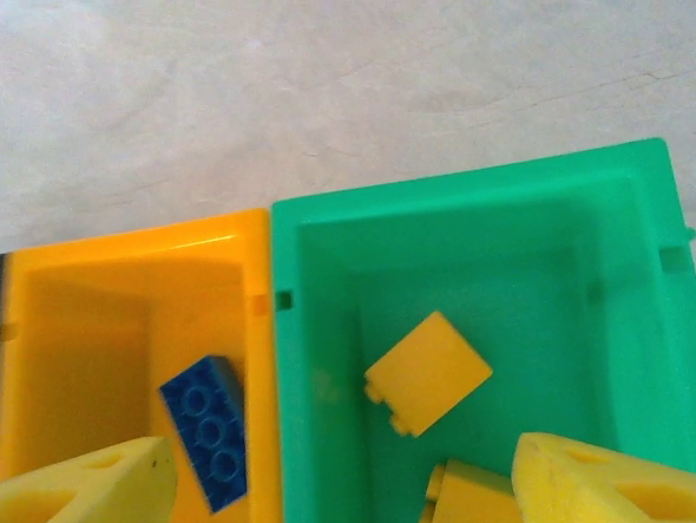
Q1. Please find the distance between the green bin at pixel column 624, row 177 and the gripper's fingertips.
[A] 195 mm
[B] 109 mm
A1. B

